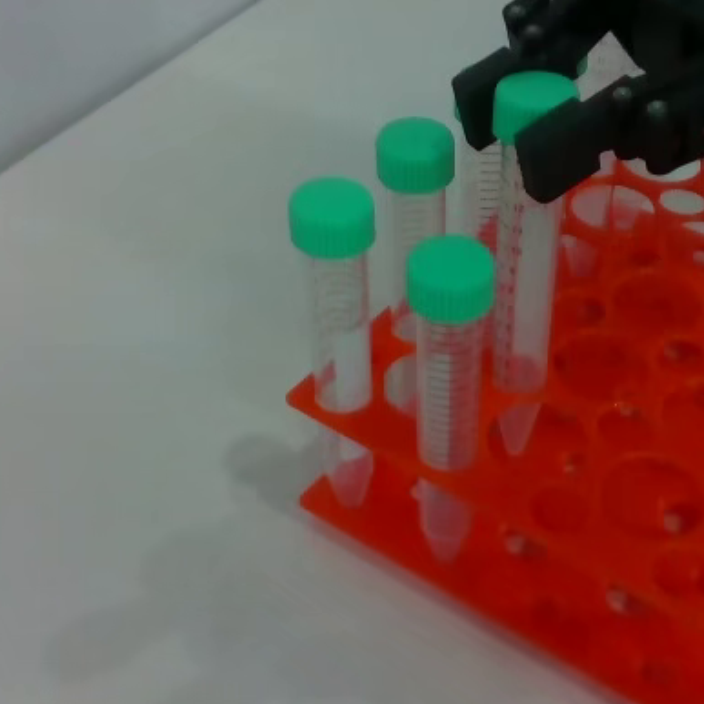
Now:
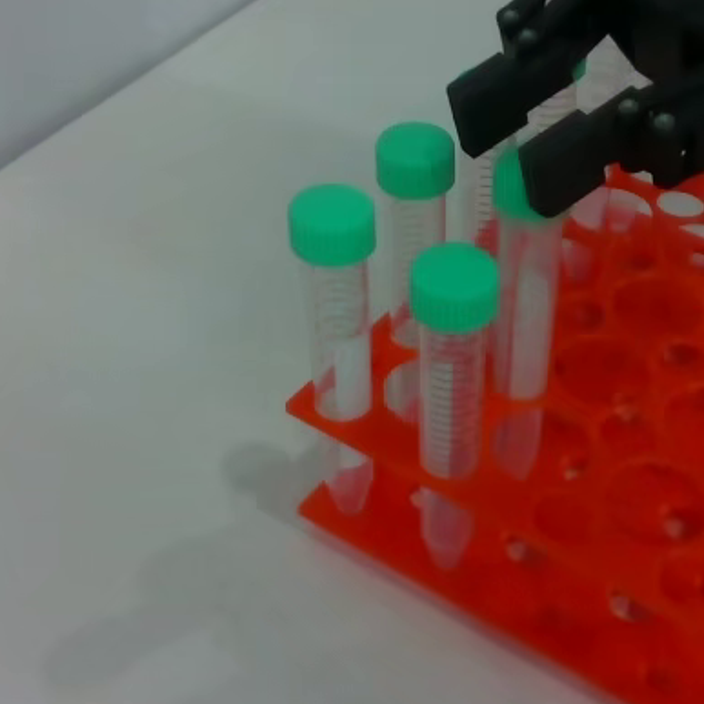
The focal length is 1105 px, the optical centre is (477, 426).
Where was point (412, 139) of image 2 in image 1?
[412, 134]
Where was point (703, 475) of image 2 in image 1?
[700, 470]
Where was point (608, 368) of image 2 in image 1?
[607, 363]
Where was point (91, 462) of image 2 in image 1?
[94, 454]
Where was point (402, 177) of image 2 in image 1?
[403, 171]
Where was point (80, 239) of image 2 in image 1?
[85, 232]
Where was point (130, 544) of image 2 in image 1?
[131, 535]
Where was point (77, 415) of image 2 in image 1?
[80, 407]
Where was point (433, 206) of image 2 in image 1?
[434, 201]
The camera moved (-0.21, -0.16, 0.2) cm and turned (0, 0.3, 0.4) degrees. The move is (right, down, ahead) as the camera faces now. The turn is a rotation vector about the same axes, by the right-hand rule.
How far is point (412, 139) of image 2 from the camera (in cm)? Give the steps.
Same point in image 1: (412, 134)
Lens distortion: small
With the camera's turn undone = (412, 134) rotated by (0, -0.3, -0.4) degrees = (404, 134)
Disparity in x = 404 − 412 = -8 px, too small to triangulate
Estimated depth ≈ 28.3 cm
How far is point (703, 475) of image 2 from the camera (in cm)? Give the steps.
Same point in image 1: (700, 470)
Lens distortion: small
With the camera's turn undone = (700, 470) rotated by (0, -0.3, -0.4) degrees = (694, 468)
Disparity in x = 694 − 703 = -9 px, too small to triangulate
Estimated depth ≈ 30.7 cm
